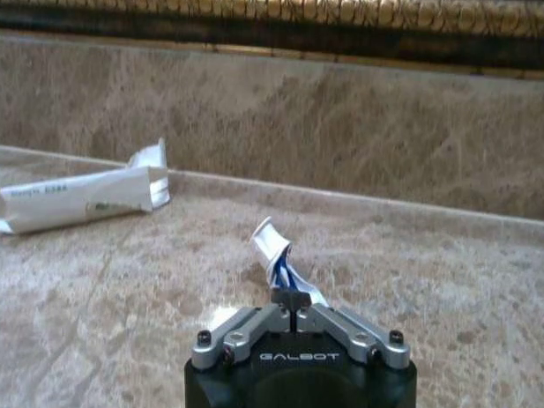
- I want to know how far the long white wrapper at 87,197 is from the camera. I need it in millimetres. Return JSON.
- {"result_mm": 300}
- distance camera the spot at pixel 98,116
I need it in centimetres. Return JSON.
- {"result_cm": 40.6}
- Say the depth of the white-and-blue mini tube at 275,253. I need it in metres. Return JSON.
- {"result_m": 0.244}
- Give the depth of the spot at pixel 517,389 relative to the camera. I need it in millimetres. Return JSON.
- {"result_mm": 180}
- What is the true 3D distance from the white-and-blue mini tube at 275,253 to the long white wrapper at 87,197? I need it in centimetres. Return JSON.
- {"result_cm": 20.6}
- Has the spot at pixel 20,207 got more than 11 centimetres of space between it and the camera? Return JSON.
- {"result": true}
